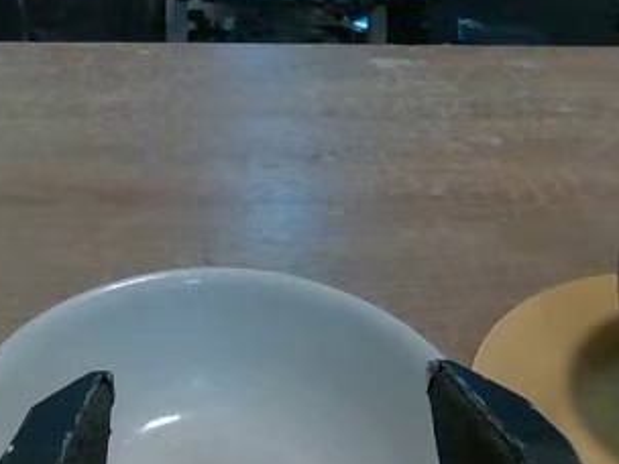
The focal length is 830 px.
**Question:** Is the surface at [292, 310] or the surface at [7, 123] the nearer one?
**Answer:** the surface at [292, 310]

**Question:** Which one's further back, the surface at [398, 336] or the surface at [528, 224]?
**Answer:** the surface at [528, 224]

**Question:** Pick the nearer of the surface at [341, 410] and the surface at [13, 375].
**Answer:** the surface at [13, 375]

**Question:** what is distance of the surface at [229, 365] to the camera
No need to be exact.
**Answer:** 277 mm

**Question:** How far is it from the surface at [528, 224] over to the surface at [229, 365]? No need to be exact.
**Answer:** 199 mm

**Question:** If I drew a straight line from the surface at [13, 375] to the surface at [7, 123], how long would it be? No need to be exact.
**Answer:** 269 mm

